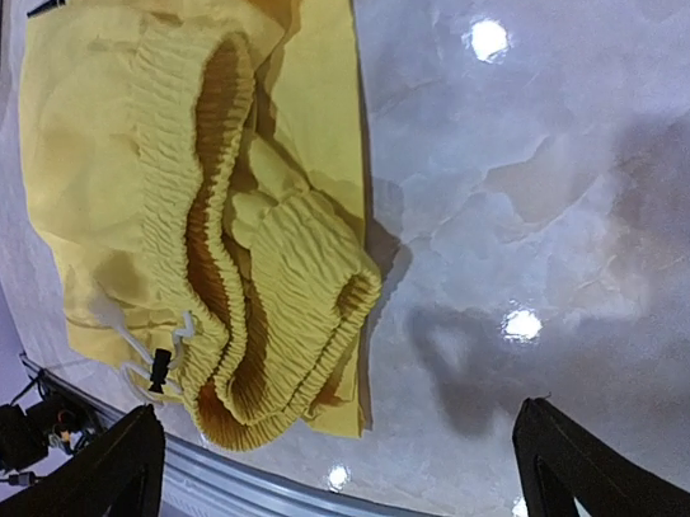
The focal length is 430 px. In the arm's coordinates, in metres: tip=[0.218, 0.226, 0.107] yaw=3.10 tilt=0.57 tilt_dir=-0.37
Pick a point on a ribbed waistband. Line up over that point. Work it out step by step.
Ribbed waistband: pixel (168, 149)
Where the gripper would land: (461, 282)
Error right in the image: about -0.116 m
Error up in the image: about 0.056 m
Image right, in the arm's axes = (cos(yaw), sin(yaw)) = (cos(3.10), sin(3.10)) = (-0.999, 0.042)
Image up, in the arm's axes = (-sin(yaw), cos(yaw)) = (-0.042, -0.999)
Move = error right * image right + error up * image up = -0.116 * (-0.999, 0.042) + 0.056 * (-0.042, -0.999) = (0.114, -0.061) m
Target = tip + move = (0.218, 0.226) + (0.114, -0.061) = (0.332, 0.165) m
Length of the move = sqrt(0.114^2 + (-0.061)^2) = 0.129 m
Lined up to begin with (within 0.02 m)? 0.129 >= 0.02, so no
